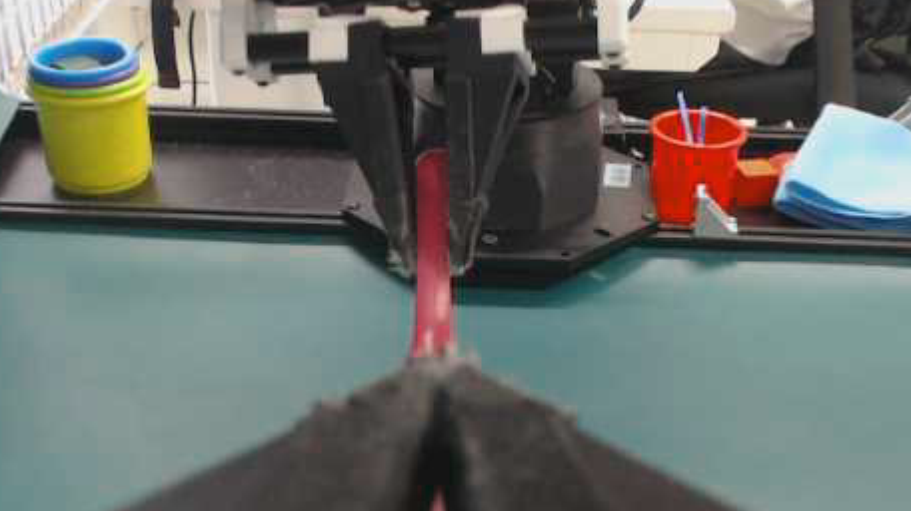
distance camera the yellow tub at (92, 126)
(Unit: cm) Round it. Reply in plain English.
From where the picture was taken, the yellow tub at (92, 126) is about 79 centimeters away.
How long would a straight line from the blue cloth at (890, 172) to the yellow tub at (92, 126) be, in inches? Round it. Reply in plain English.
The distance separating the blue cloth at (890, 172) and the yellow tub at (92, 126) is roughly 21 inches.
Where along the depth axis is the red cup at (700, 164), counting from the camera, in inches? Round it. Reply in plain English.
The estimated depth of the red cup at (700, 164) from the camera is 32 inches.
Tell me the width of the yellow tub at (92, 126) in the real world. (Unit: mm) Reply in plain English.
The real width of the yellow tub at (92, 126) is roughly 68 millimeters.
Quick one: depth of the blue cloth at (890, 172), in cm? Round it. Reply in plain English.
The camera is separated from the blue cloth at (890, 172) by 86 centimeters.
